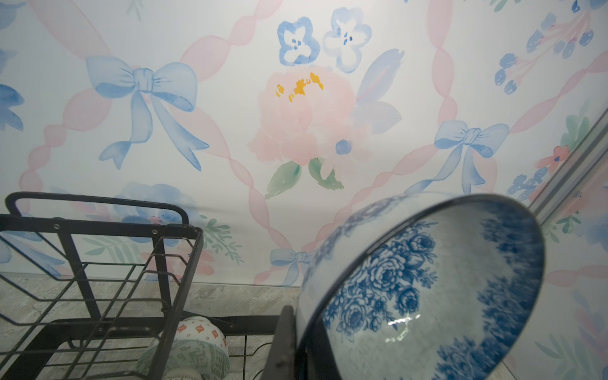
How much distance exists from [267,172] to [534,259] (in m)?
0.346

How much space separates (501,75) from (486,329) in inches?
16.62

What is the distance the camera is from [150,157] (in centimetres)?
35.7

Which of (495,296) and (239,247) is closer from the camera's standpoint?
(495,296)

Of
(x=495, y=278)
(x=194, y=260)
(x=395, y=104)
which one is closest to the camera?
(x=495, y=278)

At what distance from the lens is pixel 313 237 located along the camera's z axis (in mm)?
475

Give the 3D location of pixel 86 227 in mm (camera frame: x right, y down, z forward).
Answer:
(-236, 32, 235)

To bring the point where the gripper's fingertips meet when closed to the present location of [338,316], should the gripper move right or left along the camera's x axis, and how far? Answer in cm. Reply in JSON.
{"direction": "right", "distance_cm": 2.5}

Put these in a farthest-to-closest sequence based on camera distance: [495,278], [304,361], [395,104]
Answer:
[395,104]
[495,278]
[304,361]

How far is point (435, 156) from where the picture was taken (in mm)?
414

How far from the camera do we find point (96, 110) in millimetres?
317

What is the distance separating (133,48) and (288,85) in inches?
8.45

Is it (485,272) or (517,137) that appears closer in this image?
(485,272)

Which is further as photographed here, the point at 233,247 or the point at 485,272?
the point at 233,247

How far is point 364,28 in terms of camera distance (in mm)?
308

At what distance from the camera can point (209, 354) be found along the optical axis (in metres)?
0.269

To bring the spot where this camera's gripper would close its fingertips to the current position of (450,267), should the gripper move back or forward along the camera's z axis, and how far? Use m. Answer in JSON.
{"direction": "forward", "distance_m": 0.028}

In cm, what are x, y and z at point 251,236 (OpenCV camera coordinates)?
(-10.1, 8.1, 45.4)

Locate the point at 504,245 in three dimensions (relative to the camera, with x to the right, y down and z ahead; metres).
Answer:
(0.098, 0.022, 0.101)

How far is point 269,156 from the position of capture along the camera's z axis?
1.247 ft

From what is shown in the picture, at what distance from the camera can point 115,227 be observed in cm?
24.2

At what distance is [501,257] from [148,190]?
46.6cm

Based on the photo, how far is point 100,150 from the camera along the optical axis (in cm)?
34.2

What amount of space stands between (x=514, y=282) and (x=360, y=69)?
0.319 m

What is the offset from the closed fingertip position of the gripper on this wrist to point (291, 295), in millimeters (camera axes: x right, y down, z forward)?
(-17, 167, 400)

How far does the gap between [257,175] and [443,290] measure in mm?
326

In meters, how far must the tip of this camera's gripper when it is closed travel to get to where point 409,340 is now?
0.083
